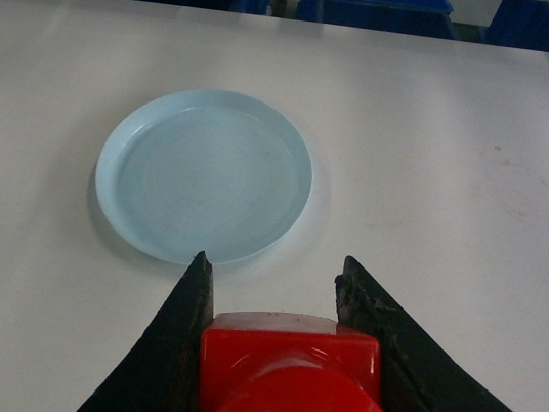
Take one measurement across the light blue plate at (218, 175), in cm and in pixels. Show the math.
True size ≈ 18.3 cm
Edges: (95, 183), (313, 170)
Size in the image = √((313 - 95)² + (183 - 170)²) = 218 px
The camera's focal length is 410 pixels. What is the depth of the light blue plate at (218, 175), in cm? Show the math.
Distance = focal length · true size / size in the image = 410 · 18.3 / 218 = 34.4 cm
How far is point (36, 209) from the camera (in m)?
0.344
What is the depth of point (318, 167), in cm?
37.7
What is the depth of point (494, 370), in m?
0.281
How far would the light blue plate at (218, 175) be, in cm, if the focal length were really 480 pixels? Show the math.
Distance = focal length · true size / size in the image = 480 · 18.3 / 218 = 40.3 cm
